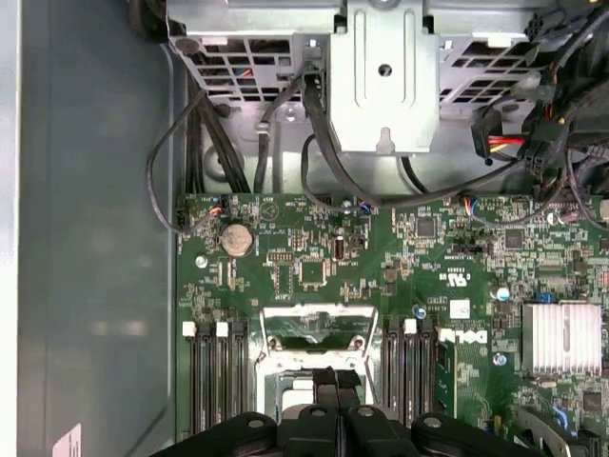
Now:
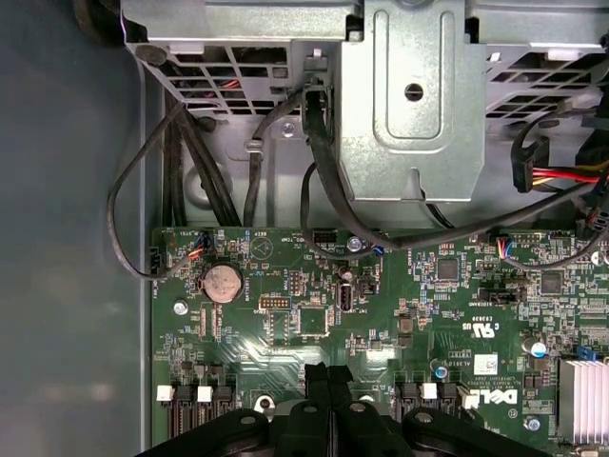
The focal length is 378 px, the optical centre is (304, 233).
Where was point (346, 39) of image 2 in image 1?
[334, 32]
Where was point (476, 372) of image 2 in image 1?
[451, 316]
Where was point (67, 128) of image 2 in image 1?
[122, 101]
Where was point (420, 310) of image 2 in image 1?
[403, 263]
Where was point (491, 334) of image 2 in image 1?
[464, 283]
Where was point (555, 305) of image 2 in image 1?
[517, 258]
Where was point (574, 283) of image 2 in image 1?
[533, 239]
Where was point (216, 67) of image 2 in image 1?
[235, 56]
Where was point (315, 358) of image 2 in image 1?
[315, 304]
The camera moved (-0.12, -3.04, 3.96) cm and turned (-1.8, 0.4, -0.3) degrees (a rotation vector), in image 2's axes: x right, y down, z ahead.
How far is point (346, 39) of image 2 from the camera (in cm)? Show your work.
In image 1: (334, 32)
Lens distortion: small
Corrected for the turn = (334, 32) rotated by (1.8, -0.4, 0.3) degrees = (333, 17)
Shift in y = 17 − 39 = -22 px
Pixels from centre = 17 − 233 = -216 px
Depth = (focal length × move down − pixels from centre × move ahead) ÷ shift = (378 × (-3.04) − (-216) × 3.96) ÷ (-22) = (-1149.12 − (-855.36)) ÷ (-22) = -293.76 ÷ (-22) = 13.4 cm
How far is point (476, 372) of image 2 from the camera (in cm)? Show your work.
In image 1: (451, 316)
Lens distortion: small
Corrected for the turn = (451, 316) rotated by (1.8, -0.4, 0.3) degrees = (447, 304)
Shift in y = 304 − 372 = -68 px
Pixels from centre = 304 − 233 = 71 px
Depth = (focal length × move down − pixels from centre × move ahead) ÷ shift = (378 × (-3.04) − 71 × 3.96) ÷ (-68) = (-1149.12 − 281.16) ÷ (-68) = -1430.28 ÷ (-68) = 21.0 cm
